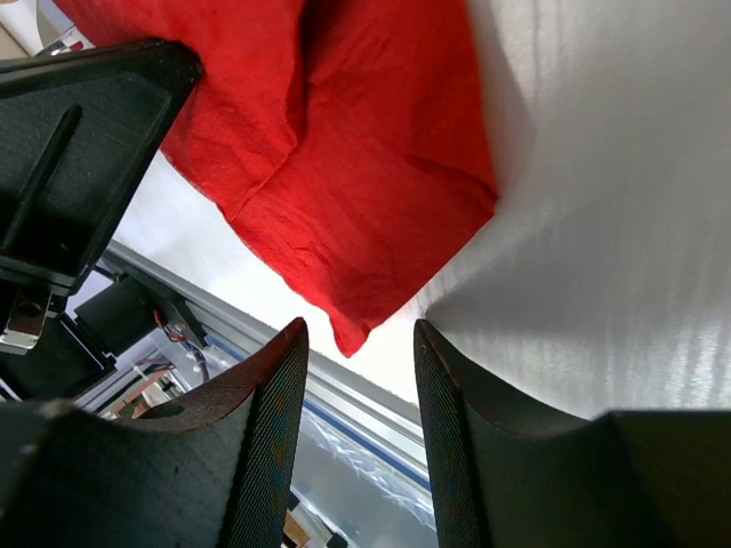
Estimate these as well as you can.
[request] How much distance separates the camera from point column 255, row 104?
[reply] approx. 124 millimeters
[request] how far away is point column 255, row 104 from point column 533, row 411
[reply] approx. 104 millimeters
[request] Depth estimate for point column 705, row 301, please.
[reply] approx. 82 millimeters
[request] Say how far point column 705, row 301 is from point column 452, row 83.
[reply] approx. 62 millimeters
